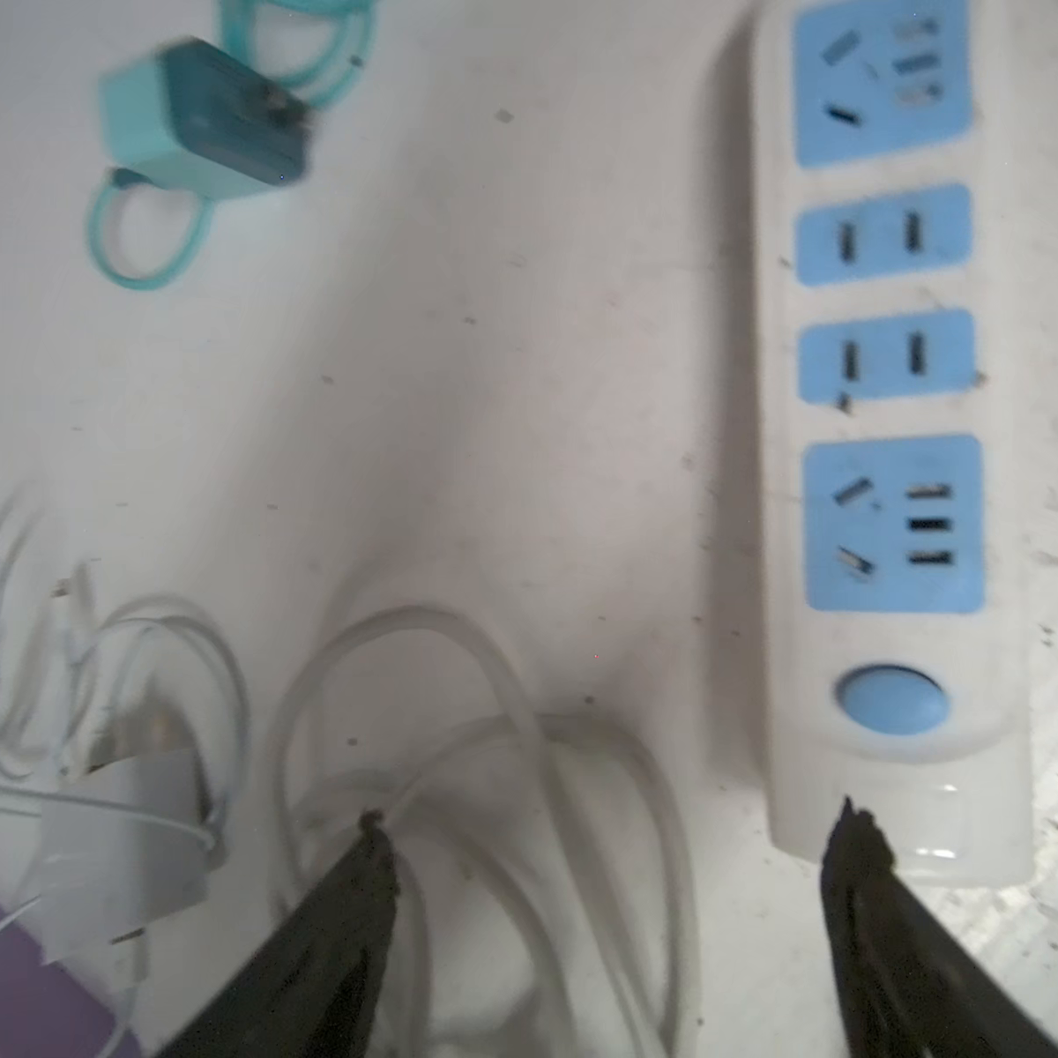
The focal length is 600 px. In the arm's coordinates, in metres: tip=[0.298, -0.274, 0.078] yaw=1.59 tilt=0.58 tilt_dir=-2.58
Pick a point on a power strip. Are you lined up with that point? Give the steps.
Power strip: pixel (894, 460)
Where the gripper would land: (683, 717)
Offset right in the picture ≈ 0.050 m
Offset up in the picture ≈ 0.062 m
Picture right, in the arm's axes = (cos(yaw), sin(yaw)) = (cos(1.59), sin(1.59)) = (-0.019, 1.000)
Picture up, in the arm's axes = (-sin(yaw), cos(yaw)) = (-1.000, -0.019)
Move = offset right × picture right + offset up × picture up = 0.050 × (-0.019, 1.000) + 0.062 × (-1.000, -0.019) = (-0.063, 0.049) m
Goal = tip + move = (0.298, -0.274) + (-0.063, 0.049) = (0.235, -0.225) m
Distance to move = √((-0.063)² + 0.049²) = 0.080 m
Lined up (within 0.02 m)? 0.080 ≥ 0.02, so no
